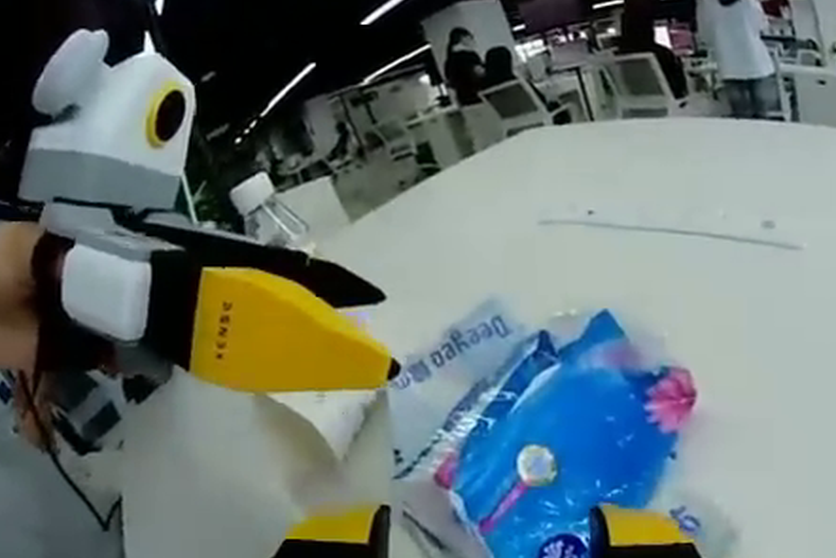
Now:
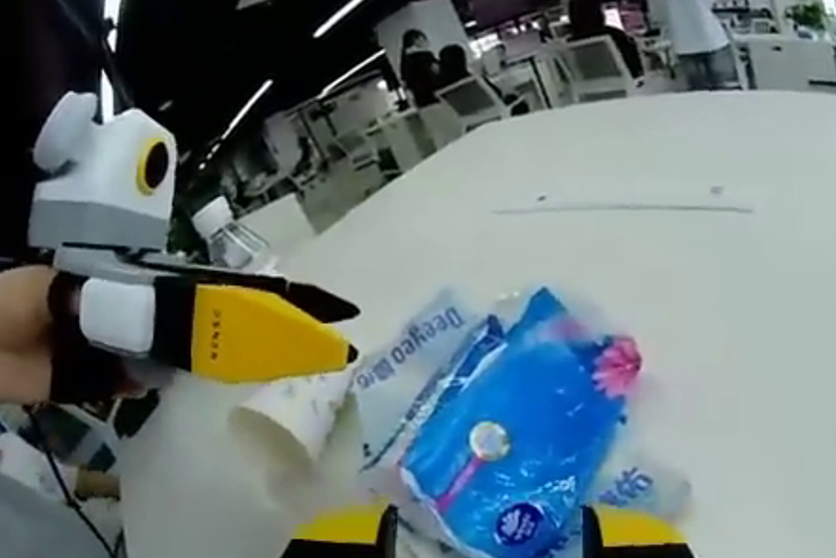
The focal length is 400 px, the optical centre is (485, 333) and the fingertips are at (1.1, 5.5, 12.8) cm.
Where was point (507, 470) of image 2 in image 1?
[553, 497]
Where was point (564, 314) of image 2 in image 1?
[622, 340]
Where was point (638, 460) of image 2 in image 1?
[686, 500]
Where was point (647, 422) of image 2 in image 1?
[698, 460]
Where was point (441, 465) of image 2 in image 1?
[488, 489]
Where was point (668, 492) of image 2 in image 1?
[716, 536]
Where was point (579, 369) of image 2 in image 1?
[631, 398]
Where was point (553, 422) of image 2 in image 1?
[602, 451]
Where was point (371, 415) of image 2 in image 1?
[404, 418]
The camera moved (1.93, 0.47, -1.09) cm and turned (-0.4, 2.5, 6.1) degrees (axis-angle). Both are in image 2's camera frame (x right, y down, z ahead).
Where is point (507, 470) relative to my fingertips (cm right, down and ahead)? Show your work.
In image 1: (553, 497)
Lens distortion: too large to triangulate
Depth ~ 17.4 cm
Right of the camera ~ 1.0 cm
Down from the camera ~ 6.2 cm
From the fingertips = (right, down, depth) - fingertips = (1.0, 6.2, 17.4) - (1.1, 5.5, 12.8) = (-0.1, 0.7, 4.6) cm
Is that point where the fingertips would close? no
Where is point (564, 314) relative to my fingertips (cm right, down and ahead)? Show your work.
In image 1: (622, 340)
Lens distortion: too large to triangulate
Depth ~ 21.4 cm
Right of the camera = (x - centre x) * depth / focal length = (564 - 485) * 21.4 / 400 = 4.2 cm
Down from the camera = (y - centre y) * depth / focal length = (314 - 333) * 21.4 / 400 = -1.0 cm
From the fingertips = (right, down, depth) - fingertips = (4.2, -1.0, 21.4) - (1.1, 5.5, 12.8) = (3.1, -6.5, 8.6) cm
Is that point where the fingertips would close? no
